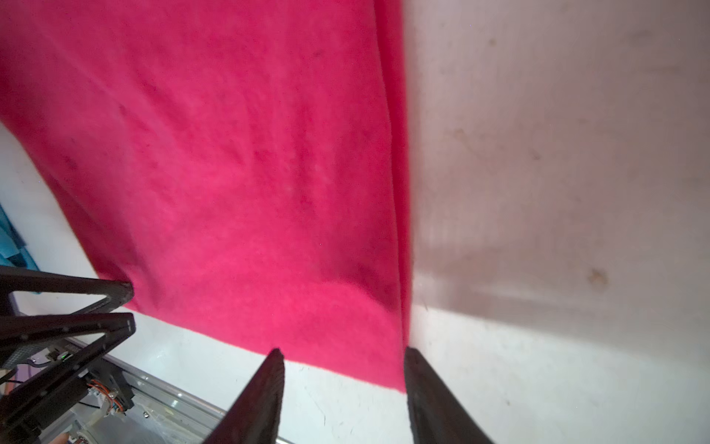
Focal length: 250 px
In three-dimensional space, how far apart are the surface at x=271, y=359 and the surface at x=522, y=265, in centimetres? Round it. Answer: 9
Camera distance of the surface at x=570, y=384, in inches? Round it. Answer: 4
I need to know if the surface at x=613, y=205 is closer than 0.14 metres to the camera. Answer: Yes
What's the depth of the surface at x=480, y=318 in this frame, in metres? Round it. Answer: 0.10
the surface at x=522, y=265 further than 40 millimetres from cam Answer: Yes
